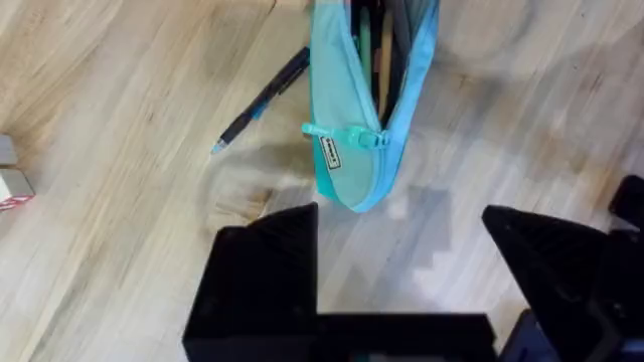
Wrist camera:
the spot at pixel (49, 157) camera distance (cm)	37.5
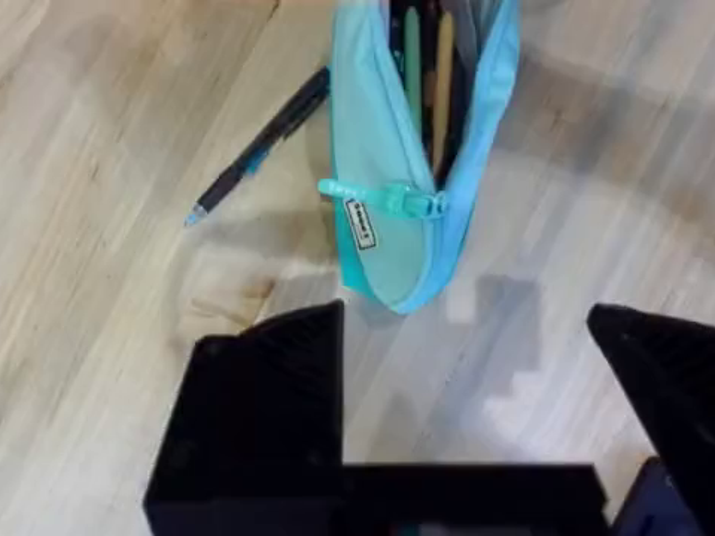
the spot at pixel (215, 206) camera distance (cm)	37.3
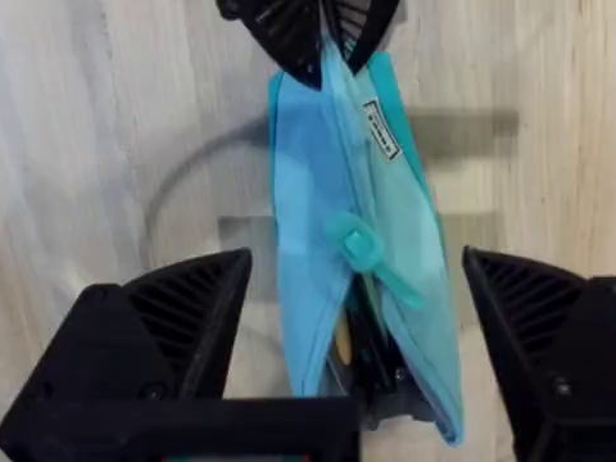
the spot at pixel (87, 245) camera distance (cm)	32.2
